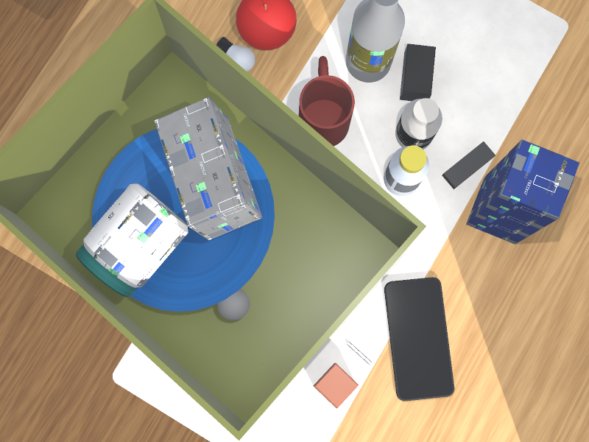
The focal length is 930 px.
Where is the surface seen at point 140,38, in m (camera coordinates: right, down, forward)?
(-0.180, -0.213, 1.090)

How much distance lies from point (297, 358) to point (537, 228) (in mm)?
327

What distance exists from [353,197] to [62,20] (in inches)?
49.94

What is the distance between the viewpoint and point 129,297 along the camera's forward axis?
115.1 cm

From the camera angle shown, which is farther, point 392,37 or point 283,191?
point 283,191

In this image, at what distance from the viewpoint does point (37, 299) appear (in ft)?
6.68

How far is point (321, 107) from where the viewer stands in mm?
1193

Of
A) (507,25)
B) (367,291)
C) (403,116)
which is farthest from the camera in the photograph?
(507,25)

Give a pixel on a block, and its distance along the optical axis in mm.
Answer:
(336, 385), 1101 mm

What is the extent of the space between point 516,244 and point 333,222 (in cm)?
23.2

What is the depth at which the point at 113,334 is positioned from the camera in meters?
2.03

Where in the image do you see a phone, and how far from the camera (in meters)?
(419, 339), 1.141 meters

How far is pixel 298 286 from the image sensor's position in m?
1.16

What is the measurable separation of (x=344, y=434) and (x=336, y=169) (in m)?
0.32

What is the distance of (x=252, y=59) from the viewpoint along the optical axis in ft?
3.87

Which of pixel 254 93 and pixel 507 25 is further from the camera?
pixel 507 25

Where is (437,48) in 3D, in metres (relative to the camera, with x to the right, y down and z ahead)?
(0.186, -0.224, 1.212)

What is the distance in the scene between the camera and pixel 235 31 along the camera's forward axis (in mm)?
1214

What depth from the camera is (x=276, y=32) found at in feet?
3.78
